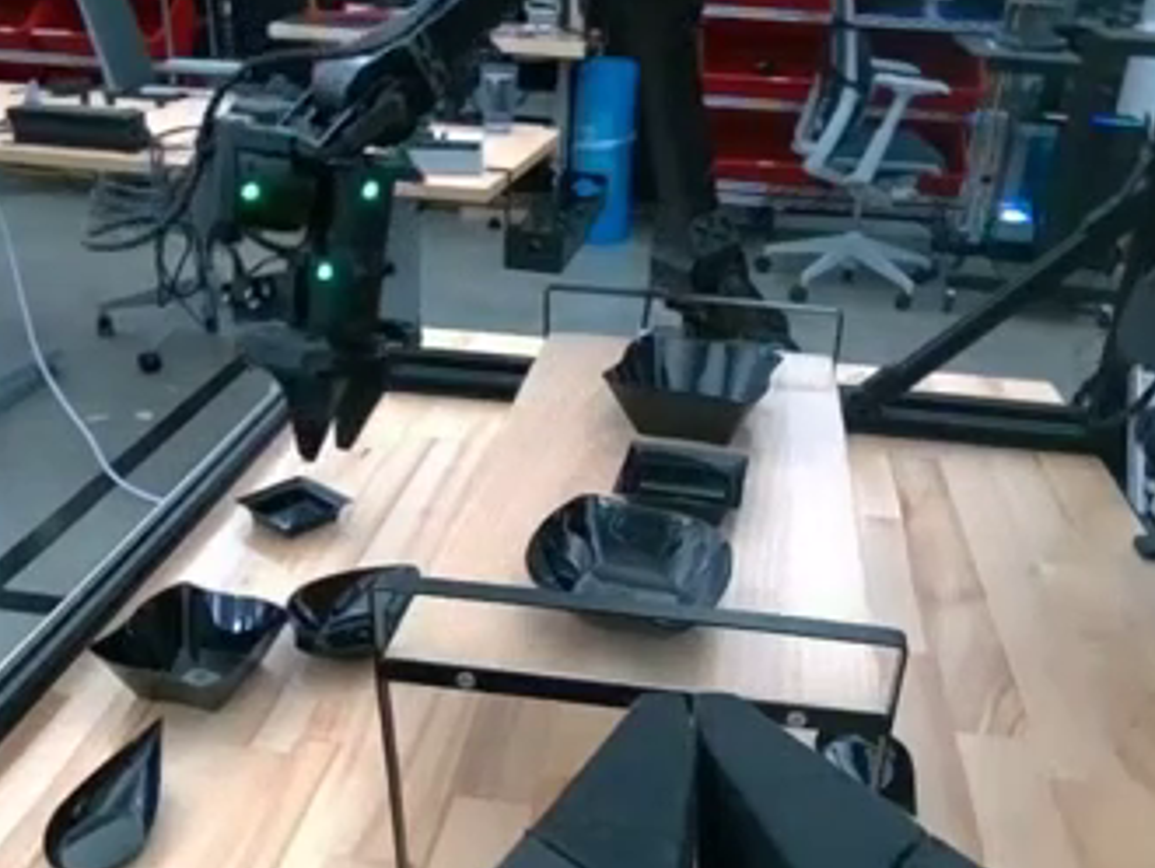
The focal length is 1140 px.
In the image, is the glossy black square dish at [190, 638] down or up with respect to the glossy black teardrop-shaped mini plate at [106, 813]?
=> up
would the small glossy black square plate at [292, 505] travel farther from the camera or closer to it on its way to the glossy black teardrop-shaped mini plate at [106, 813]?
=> closer
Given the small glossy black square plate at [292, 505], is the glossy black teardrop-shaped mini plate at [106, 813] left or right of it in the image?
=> left
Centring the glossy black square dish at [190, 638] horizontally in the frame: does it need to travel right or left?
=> right
